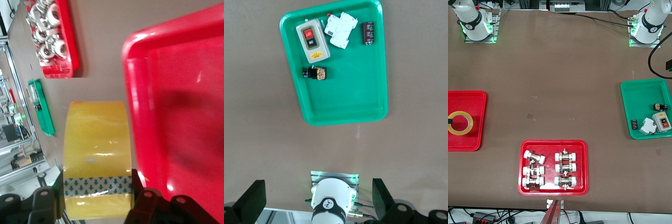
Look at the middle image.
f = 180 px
The picture puts the spot at (237, 141) at a depth of 70.3 cm.
Between the green tray at (339, 100) and the spot at (349, 208), the greater distance from the camera belongs to the spot at (349, 208).
The spot at (370, 29) lies at roughly 44.9 cm from the camera.
Relative to the camera, the spot at (342, 70) sits at a depth of 52.6 cm.
